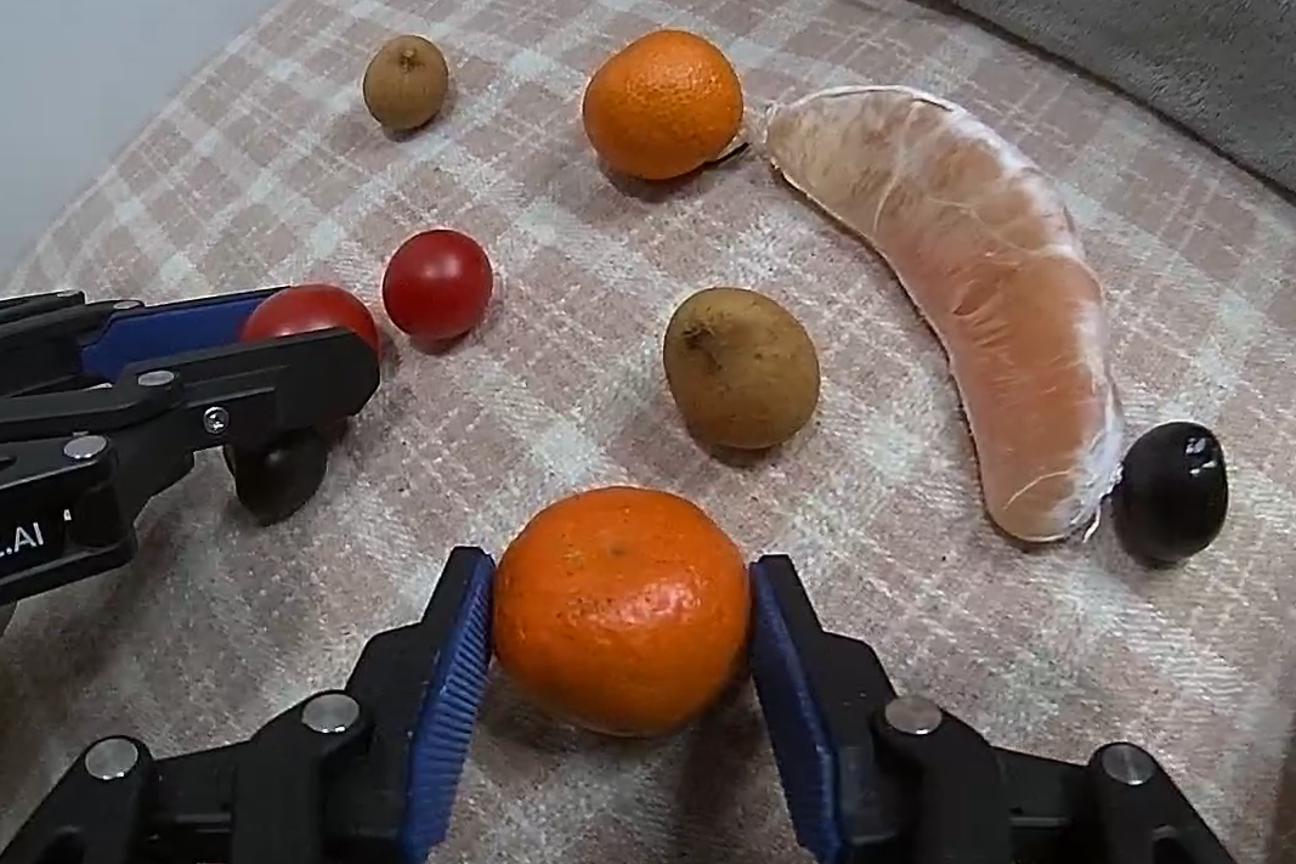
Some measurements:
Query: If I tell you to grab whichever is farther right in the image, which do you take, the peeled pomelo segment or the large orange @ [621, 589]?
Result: the peeled pomelo segment
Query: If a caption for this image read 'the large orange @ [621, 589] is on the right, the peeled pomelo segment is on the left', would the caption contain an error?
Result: yes
